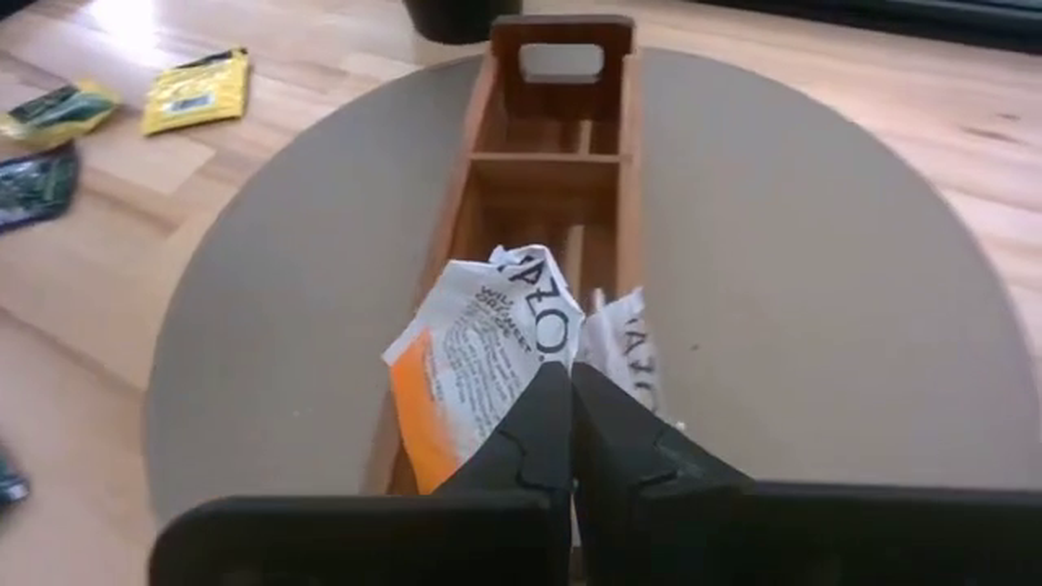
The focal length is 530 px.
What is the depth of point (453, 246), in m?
0.208
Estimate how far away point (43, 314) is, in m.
0.263
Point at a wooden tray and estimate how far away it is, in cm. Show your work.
Position in the image: (544, 189)
Edges: (459, 157), (638, 163)
Span in the image = √((638 − 459)² + (163 − 157)²) = 179 px
Real span ≈ 7.6 cm
Depth = focal length × real span / span in the image = 530 × 7.6 / 179 = 22.5 cm
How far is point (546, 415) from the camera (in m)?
0.079
